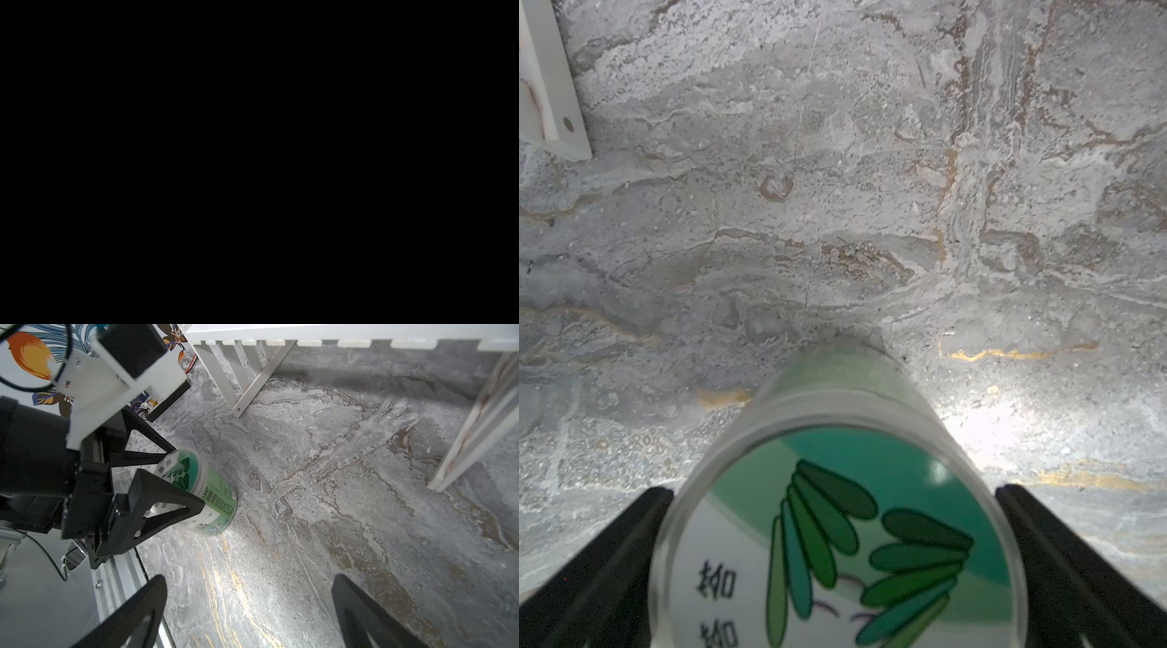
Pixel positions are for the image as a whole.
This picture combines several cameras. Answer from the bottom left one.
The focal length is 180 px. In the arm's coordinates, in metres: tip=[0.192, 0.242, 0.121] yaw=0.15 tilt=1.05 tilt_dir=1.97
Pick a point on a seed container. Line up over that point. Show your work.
Seed container: pixel (216, 497)
Spot straight below the gripper: (295, 592)
Offset right in the picture ≈ -0.076 m
Offset up in the picture ≈ 0.092 m
Picture right, in the arm's axes = (cos(yaw), sin(yaw)) = (cos(0.15), sin(0.15)) = (0.989, 0.149)
Picture up, in the arm's axes = (-sin(yaw), cos(yaw)) = (-0.149, 0.989)
Move = offset right · picture right + offset up · picture up = -0.076 · (0.989, 0.149) + 0.092 · (-0.149, 0.989) = (-0.089, 0.080) m
New position = tip + move = (0.192, 0.242) + (-0.089, 0.080) = (0.103, 0.322) m
Distance to move = √((-0.089)² + 0.080²) = 0.120 m
Lined up before the move (within 0.02 m)? 0.120 ≥ 0.02, so no
